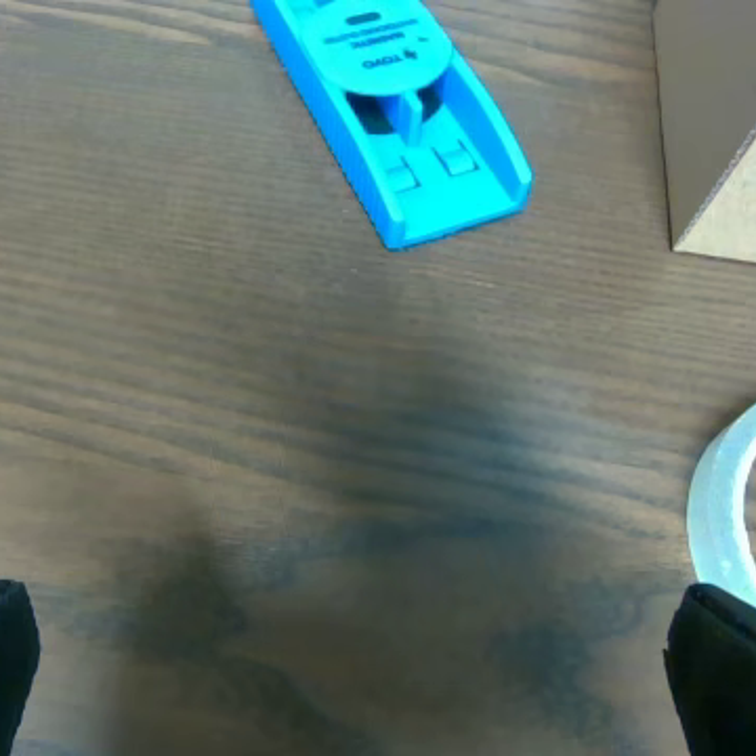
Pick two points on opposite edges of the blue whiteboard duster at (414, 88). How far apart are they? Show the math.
Actual size ≈ 5.4 cm
Edges: (325, 139), (464, 61)
Size in pixels = sqrt((464 - 325)^2 + (139 - 61)^2) = 159 px
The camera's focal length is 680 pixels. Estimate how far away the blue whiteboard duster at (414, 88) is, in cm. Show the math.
Distance from the camera = focal length * actual size / size in pixels = 680 * 5.4 / 159 = 23.1 cm
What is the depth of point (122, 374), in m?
0.199
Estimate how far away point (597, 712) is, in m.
0.162
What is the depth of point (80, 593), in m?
0.170
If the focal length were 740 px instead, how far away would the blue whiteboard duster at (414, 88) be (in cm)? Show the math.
Distance from the camera = focal length * actual size / size in pixels = 740 * 5.4 / 159 = 25.1 cm
